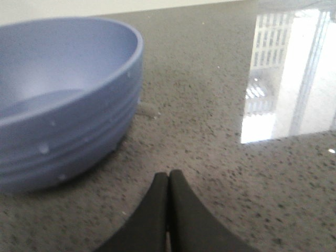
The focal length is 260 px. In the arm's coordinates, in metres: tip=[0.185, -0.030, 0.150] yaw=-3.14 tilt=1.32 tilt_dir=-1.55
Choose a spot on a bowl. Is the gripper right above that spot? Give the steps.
Bowl: pixel (63, 100)
Where the gripper would land: (177, 230)
Error right in the image: about -0.043 m
Error up in the image: about 0.020 m
Image right, in the arm's axes = (cos(yaw), sin(yaw)) = (cos(-3.14), sin(-3.14)) = (-1.000, -0.002)
Image up, in the arm's axes = (-sin(yaw), cos(yaw)) = (0.002, -1.000)
Move = error right * image right + error up * image up = -0.043 * (-1.000, -0.002) + 0.020 * (0.002, -1.000) = (0.043, -0.020) m
Goal = tip + move = (0.185, -0.030) + (0.043, -0.020) = (0.228, -0.050) m
Length of the move = sqrt(0.043^2 + (-0.020)^2) = 0.047 m
Lined up (within 0.02 m)? 0.047 >= 0.02, so no
